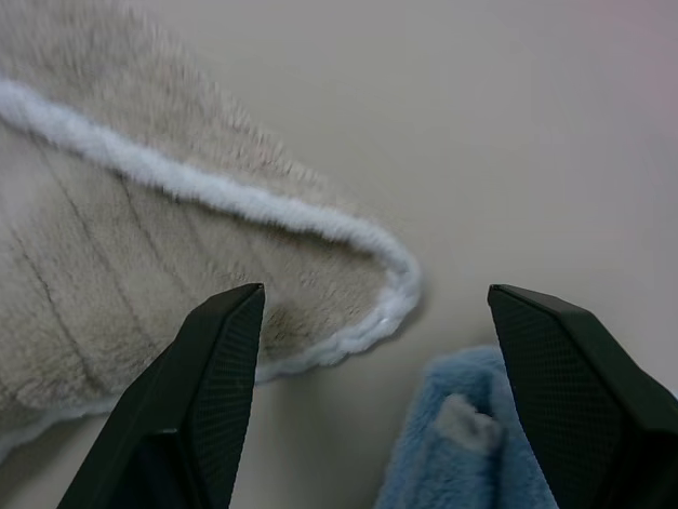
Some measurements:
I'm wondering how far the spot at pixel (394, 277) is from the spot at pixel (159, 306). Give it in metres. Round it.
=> Best guess: 0.07 meters.
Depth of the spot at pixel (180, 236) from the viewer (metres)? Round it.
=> About 0.10 meters from the camera.
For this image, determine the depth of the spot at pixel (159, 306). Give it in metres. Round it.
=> Roughly 0.09 meters.
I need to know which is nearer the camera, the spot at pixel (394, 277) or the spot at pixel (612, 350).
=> Pretty sure it's the spot at pixel (612, 350).
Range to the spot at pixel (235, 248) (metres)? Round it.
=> Looks like 0.11 meters.
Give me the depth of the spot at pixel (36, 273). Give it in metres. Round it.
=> It's 0.09 meters away.
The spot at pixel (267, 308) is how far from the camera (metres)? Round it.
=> Estimated at 0.12 meters.
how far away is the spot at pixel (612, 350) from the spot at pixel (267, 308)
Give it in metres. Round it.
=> I'd say 0.08 meters.
